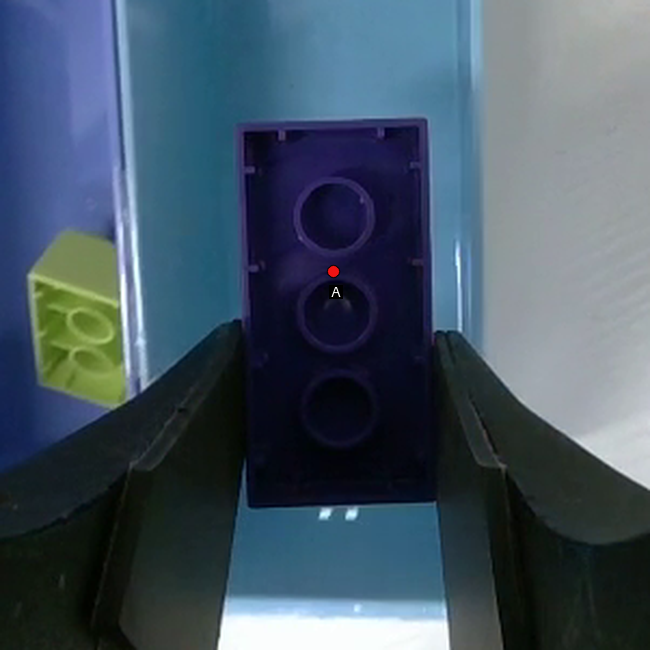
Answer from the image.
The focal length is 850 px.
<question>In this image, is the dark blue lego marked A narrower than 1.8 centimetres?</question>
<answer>no</answer>
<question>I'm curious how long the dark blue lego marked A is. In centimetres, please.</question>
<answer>6 centimetres</answer>
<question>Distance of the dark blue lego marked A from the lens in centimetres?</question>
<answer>14 centimetres</answer>
